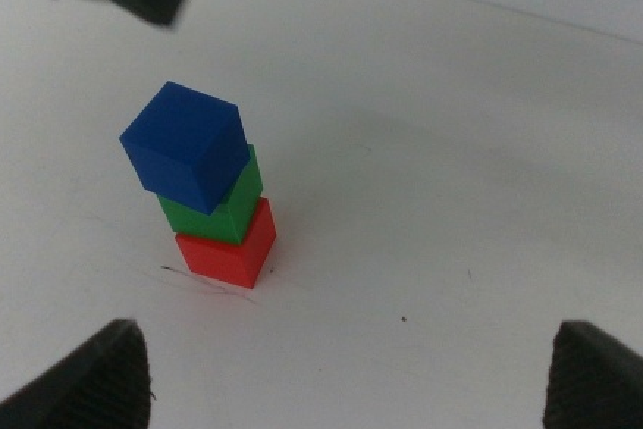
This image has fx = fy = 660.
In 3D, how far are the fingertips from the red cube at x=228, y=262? 343 millimetres.
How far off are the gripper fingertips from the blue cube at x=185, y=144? 270 millimetres.
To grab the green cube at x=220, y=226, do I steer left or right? Left.
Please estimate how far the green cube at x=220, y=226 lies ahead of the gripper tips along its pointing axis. 292 millimetres.
